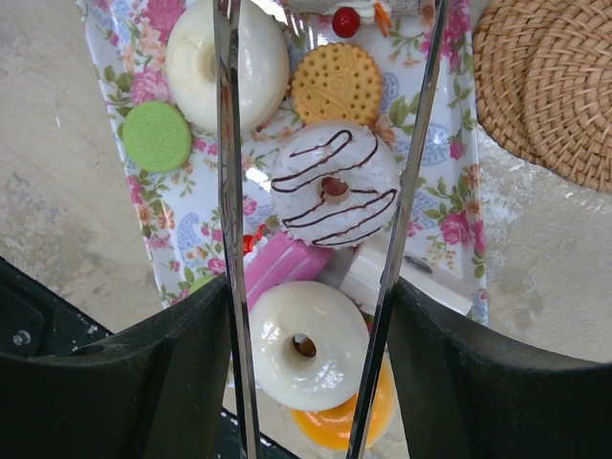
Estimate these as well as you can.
| viewer distance to point (x=156, y=30) (millimetres) | 225 |
| the pink cake seen at (x=282, y=268) to the orange sweet seen at (x=335, y=426) dist (millimetres) | 95 |
| the green macaron seen at (x=156, y=136) vs the wicker coaster seen at (x=549, y=85) nearer camera | wicker coaster |
| the biscuit seen at (x=337, y=83) depth value (millimetres) | 196 |
| point-to-point distance the chocolate-striped donut seen at (x=335, y=186)–point (x=96, y=364) (millimetres) | 155 |
| viewer distance to the orange sweet seen at (x=335, y=426) (millimetres) | 214 |
| depth to the pink cake seen at (x=282, y=268) (millimetres) | 216 |
